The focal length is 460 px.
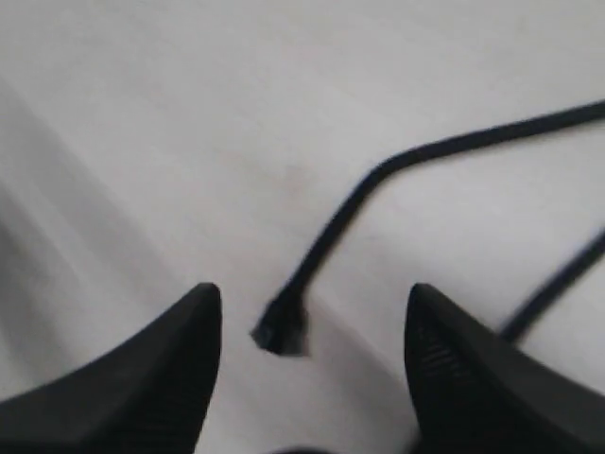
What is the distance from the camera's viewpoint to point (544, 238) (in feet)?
0.552

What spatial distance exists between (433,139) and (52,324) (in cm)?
21.4

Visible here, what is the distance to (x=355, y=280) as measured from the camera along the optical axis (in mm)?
193

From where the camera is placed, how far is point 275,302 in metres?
0.201

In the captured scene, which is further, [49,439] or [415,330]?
[415,330]

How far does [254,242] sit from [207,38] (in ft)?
0.356

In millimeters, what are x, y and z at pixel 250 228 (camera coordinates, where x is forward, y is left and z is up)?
(214, 23, -9)

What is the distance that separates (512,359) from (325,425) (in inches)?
5.04

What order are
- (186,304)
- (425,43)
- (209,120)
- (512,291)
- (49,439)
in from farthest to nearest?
(209,120) → (425,43) → (512,291) → (186,304) → (49,439)

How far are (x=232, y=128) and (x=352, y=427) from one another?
142 millimetres

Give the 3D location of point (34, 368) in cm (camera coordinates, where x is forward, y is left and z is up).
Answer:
(25.0, 14.2, -8.5)

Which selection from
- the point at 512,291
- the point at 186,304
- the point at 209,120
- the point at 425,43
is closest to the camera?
the point at 186,304

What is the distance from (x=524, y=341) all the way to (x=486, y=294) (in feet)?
0.065

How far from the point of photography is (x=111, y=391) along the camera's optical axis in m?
0.067

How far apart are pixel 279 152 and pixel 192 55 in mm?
75

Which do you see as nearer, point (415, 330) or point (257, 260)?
point (415, 330)

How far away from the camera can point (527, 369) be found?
78 millimetres

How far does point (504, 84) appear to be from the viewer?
18.0 cm

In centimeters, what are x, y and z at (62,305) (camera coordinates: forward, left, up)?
(24.9, 12.6, -5.1)

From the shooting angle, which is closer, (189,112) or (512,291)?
(512,291)

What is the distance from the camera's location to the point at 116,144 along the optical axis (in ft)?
0.832

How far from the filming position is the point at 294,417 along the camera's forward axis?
195 millimetres

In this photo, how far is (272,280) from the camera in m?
0.207
